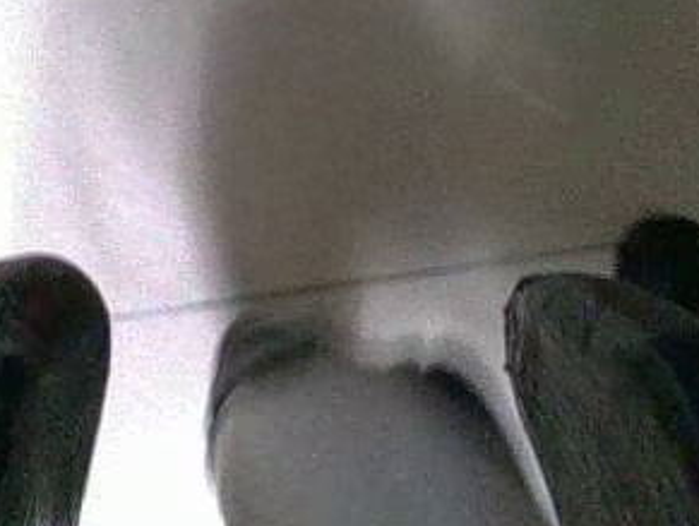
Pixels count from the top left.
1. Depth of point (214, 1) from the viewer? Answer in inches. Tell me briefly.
Point (214, 1) sits about 23.7 in away.
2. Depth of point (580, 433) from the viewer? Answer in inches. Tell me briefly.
Point (580, 433) sits about 3.6 in away.
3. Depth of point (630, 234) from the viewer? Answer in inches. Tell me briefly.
Point (630, 234) sits about 25.1 in away.
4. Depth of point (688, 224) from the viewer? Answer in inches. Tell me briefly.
Point (688, 224) sits about 25.2 in away.
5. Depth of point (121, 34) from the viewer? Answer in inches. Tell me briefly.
Point (121, 34) sits about 23.5 in away.
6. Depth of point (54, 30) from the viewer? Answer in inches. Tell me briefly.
Point (54, 30) sits about 23.3 in away.
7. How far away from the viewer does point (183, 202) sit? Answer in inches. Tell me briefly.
It's roughly 23.9 in from the lens.
